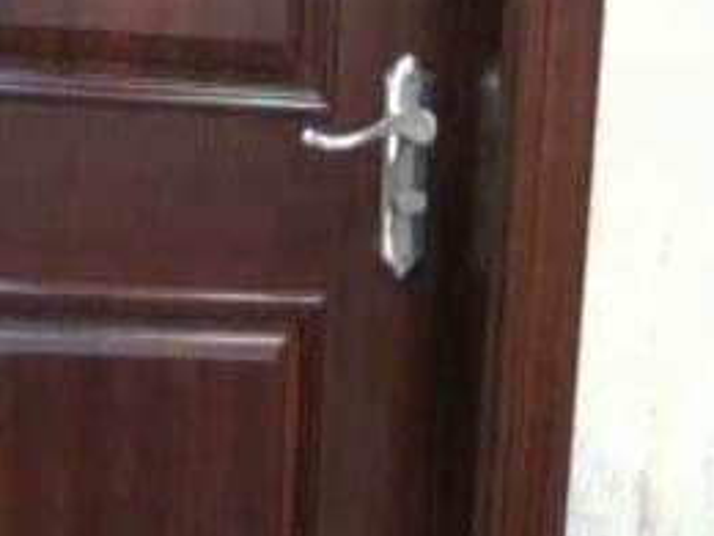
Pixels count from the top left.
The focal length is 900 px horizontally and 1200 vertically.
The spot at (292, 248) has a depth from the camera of 801 mm.
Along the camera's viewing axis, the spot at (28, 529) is 761 mm out.
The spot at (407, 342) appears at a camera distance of 831 mm.
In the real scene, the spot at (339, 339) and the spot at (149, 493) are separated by 201 mm, point to point.
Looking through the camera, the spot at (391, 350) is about 829 mm away.
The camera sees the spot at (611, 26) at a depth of 759 mm.
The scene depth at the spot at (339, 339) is 818 mm.
